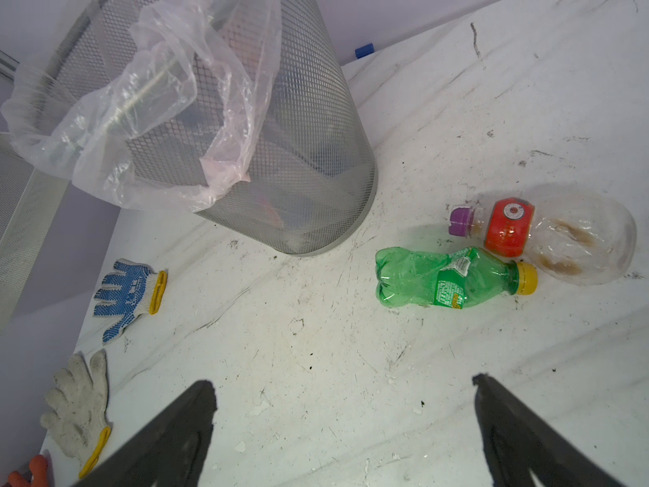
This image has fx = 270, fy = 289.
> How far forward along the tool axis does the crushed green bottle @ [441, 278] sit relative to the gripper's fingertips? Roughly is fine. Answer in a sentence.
Only counting the approach direction, the crushed green bottle @ [441, 278] is forward of the fingertip plane by 6 in.
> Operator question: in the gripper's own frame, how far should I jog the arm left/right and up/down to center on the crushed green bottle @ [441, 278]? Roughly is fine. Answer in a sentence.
To center the crushed green bottle @ [441, 278] on the tool axis, the gripper moves 4 in to the right and 3 in down.
